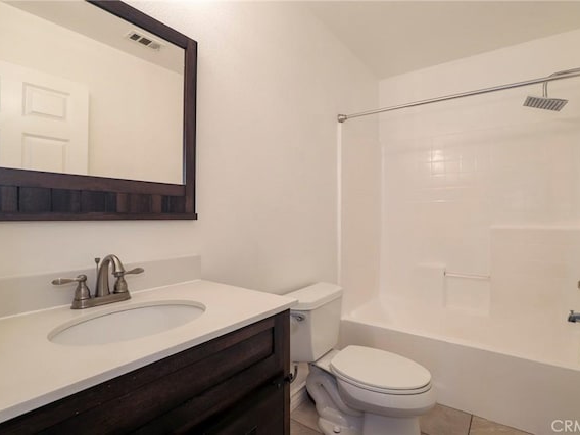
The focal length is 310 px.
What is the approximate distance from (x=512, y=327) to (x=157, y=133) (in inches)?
99.9

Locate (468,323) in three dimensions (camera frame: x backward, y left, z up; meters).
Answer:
(-2.28, -1.34, -0.79)

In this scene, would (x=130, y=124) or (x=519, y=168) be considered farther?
(x=519, y=168)

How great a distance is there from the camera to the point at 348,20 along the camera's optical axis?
194 centimetres

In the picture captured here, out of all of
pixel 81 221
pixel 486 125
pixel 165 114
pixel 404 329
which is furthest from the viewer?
pixel 486 125

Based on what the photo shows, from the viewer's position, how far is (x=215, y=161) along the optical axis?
133 centimetres

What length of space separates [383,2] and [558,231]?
1.86m

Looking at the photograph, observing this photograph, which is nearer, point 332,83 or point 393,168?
point 332,83

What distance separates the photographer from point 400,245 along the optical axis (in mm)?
2663

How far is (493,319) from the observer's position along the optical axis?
2211 millimetres

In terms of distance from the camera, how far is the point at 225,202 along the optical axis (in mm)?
1362

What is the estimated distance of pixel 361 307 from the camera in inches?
94.9

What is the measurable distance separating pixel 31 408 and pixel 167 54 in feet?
3.64

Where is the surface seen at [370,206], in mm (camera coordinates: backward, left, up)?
(-2578, -678, 91)

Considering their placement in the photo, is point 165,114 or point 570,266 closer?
point 165,114

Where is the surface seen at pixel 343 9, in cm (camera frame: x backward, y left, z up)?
(-183, -32, 124)

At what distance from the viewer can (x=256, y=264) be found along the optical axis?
4.94 ft

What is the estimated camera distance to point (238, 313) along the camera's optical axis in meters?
0.84

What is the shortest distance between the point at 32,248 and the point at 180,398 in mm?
574

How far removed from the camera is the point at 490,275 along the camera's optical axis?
2.25 meters

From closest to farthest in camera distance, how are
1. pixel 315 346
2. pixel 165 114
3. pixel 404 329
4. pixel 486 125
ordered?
pixel 165 114, pixel 315 346, pixel 404 329, pixel 486 125

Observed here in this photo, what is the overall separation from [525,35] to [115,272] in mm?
2817

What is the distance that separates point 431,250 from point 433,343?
923 mm
